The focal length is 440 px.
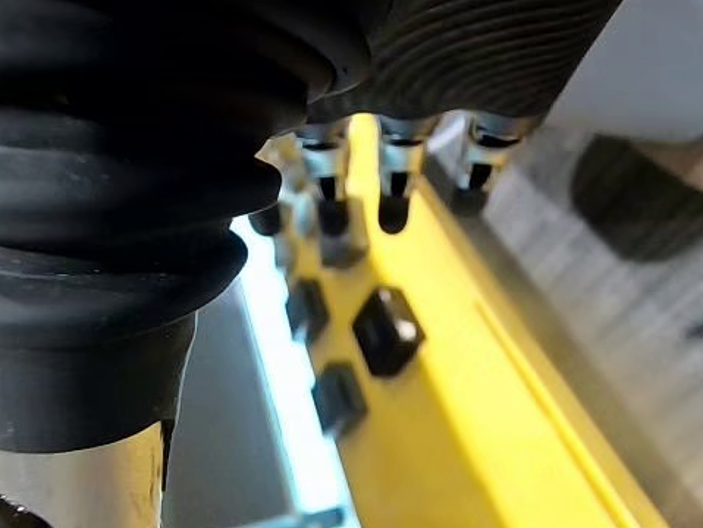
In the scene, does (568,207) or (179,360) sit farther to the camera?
(568,207)

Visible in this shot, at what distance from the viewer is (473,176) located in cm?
15.0

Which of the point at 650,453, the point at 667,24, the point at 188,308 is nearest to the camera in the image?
the point at 188,308

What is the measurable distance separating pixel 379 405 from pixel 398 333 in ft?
0.39

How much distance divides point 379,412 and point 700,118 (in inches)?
19.71

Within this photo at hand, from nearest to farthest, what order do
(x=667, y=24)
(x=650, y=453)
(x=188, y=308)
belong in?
(x=188, y=308), (x=667, y=24), (x=650, y=453)

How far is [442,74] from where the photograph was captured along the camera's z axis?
0.289 feet

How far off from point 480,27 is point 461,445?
537 millimetres

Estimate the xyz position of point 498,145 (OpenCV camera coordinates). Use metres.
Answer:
(0.042, -0.034, 0.131)

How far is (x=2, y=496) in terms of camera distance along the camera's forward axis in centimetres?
6.6

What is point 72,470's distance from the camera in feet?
0.21

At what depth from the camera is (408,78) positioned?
8.9 centimetres

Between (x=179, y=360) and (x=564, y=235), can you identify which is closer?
(x=179, y=360)

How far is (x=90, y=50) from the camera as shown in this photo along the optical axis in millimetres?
42

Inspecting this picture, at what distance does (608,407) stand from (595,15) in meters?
0.61

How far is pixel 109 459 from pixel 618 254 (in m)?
0.64

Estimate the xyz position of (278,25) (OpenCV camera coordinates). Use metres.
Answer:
(-0.009, -0.028, 0.054)

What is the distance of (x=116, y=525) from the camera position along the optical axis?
0.242ft

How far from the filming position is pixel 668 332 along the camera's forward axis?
52.5 centimetres

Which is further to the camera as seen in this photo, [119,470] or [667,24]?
[667,24]

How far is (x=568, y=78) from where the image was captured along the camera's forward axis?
0.325 ft

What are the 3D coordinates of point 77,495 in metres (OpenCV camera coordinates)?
(-0.044, 0.037, 0.068)

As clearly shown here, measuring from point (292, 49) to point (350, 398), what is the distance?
27.51 inches
